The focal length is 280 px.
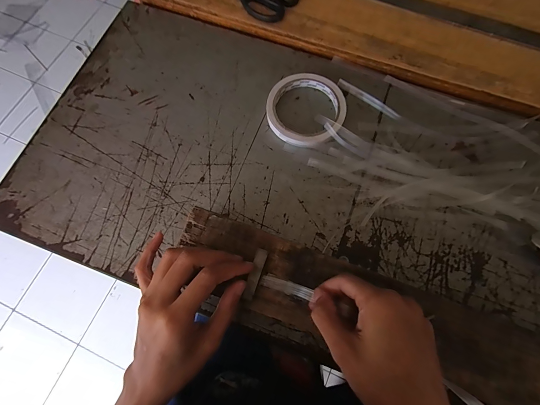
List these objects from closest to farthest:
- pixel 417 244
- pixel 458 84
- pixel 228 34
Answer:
pixel 417 244 → pixel 458 84 → pixel 228 34

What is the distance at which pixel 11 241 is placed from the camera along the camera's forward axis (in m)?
1.19

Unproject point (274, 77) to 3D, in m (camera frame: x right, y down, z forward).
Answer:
(0.006, -0.163, 0.367)

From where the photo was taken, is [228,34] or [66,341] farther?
[66,341]

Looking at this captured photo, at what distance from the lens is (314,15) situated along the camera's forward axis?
0.38m

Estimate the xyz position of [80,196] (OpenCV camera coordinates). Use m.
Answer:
(-0.218, -0.007, 0.323)

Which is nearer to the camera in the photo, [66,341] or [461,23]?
[461,23]

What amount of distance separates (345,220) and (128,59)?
35.4 centimetres

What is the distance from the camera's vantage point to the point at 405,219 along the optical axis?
313 millimetres

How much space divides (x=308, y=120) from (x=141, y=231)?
23.7 centimetres

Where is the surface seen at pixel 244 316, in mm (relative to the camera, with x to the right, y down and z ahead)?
(-26, 116, 287)

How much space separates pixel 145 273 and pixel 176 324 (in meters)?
0.07

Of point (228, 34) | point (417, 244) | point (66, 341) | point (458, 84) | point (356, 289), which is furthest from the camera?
point (66, 341)

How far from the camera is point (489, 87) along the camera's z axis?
13.69 inches

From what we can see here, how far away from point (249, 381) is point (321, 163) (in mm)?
331

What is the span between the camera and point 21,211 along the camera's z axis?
318 mm

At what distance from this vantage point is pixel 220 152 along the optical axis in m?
0.34

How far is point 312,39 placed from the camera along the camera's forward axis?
373 mm

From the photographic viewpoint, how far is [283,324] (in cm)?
28.5

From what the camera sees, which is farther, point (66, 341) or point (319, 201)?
point (66, 341)

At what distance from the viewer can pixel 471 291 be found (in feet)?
0.95

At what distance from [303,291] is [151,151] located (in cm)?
24.0

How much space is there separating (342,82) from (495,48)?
203 mm
